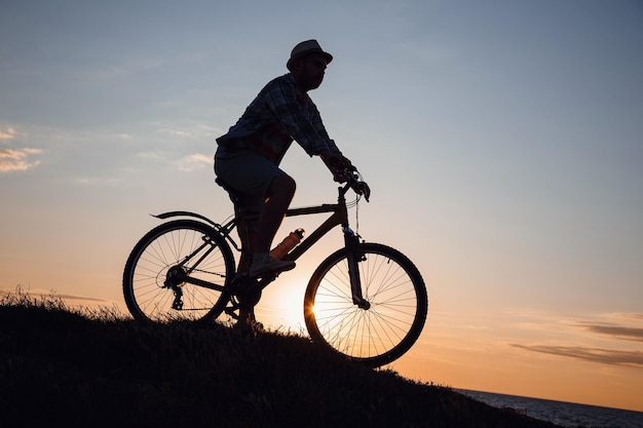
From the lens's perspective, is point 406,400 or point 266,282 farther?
point 266,282

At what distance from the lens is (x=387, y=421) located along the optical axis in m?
5.40

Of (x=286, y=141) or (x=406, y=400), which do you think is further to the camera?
(x=286, y=141)

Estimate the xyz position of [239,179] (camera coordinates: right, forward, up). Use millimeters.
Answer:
(-972, 7500, 416)

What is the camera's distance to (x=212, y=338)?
6.52 m

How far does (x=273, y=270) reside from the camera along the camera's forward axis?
7.27 metres

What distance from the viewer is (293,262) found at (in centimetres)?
732

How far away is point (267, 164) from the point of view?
24.3ft

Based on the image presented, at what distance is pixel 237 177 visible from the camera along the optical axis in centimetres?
752

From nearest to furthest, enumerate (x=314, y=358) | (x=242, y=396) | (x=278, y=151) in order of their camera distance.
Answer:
1. (x=242, y=396)
2. (x=314, y=358)
3. (x=278, y=151)

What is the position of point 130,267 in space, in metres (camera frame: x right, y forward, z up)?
(-2.40, 7.93, -0.67)

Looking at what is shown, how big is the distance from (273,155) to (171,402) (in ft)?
12.1

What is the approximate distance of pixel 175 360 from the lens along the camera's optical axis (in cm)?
579

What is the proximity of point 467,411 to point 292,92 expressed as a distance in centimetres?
394

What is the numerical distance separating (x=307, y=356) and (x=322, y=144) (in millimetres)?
2381

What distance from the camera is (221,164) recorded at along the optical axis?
7691mm

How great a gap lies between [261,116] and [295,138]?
611 millimetres

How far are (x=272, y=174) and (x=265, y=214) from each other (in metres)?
0.46

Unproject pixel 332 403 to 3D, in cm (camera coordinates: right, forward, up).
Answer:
(9, 538, -162)

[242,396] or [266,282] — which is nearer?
[242,396]

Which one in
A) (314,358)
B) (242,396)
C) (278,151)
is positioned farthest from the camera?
(278,151)

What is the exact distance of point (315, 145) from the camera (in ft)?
23.5

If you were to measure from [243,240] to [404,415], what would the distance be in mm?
3119
